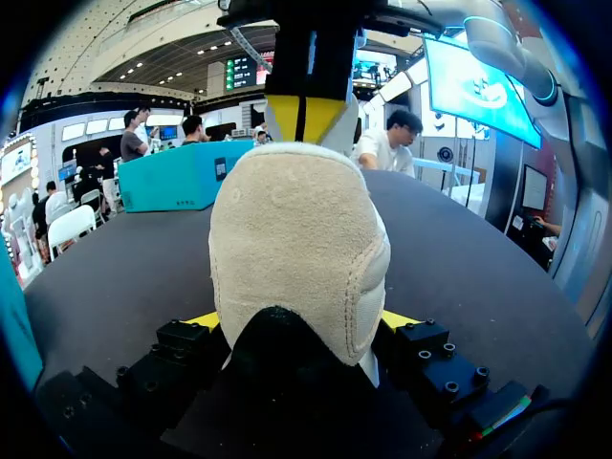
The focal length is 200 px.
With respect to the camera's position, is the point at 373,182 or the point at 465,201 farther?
the point at 465,201

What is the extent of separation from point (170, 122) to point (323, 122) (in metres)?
8.25

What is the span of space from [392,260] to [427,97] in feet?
16.98

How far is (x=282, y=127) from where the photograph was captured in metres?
0.10

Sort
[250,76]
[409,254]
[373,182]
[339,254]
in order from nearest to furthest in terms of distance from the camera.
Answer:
[339,254] < [409,254] < [373,182] < [250,76]

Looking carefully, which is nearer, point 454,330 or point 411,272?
point 454,330

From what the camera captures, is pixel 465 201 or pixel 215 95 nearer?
pixel 465 201

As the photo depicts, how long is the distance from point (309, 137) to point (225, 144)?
17.29 inches

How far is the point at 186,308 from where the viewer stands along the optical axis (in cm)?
14.7

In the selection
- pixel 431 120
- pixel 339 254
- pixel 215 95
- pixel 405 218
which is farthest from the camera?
pixel 215 95

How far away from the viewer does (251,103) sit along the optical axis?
19.059 feet

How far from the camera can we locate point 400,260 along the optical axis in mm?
214

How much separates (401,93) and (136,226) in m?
6.18

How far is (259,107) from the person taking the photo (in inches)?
229.58

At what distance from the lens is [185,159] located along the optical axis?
13.23 inches

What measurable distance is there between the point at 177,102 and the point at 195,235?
8.57 m

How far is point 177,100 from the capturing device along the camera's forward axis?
5.34 metres

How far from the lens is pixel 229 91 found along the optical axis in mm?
5564

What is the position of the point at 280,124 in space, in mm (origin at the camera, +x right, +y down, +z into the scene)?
(-13, -60, 99)

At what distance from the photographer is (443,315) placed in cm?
13.3

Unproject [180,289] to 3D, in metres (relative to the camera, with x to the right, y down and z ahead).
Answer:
(-0.123, 0.054, 0.169)

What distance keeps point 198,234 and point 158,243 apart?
0.230 feet

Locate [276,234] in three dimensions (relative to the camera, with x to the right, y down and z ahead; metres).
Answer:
(-0.007, 0.000, 0.054)
